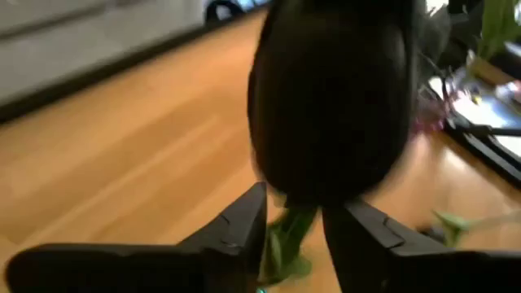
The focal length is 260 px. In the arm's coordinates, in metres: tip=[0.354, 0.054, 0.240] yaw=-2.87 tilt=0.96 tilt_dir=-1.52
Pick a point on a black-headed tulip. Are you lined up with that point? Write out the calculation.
Black-headed tulip: at (326, 97)
Spot straight below the gripper: (287, 194)
Gap right in the picture ≈ -0.009 m (measured in the arm's xy plane; from this camera angle, the point appears right of the landing spot)
Gap up in the picture ≈ 0.007 m
Picture right, in the arm's axes = (cos(yaw), sin(yaw)) = (cos(-2.87), sin(-2.87)) = (-0.963, -0.268)
Picture up, in the arm's axes = (-sin(yaw), cos(yaw)) = (0.268, -0.963)
Move = gap right × picture right + gap up × picture up = -0.009 × (-0.963, -0.268) + 0.007 × (0.268, -0.963) = (0.011, -0.004) m
Target = tip + move = (0.354, 0.054) + (0.011, -0.004) = (0.365, 0.050) m
Length of the move = √(0.011² + (-0.004)²) = 0.012 m
Lined up (within 0.02 m)? 0.012 < 0.02, so yes
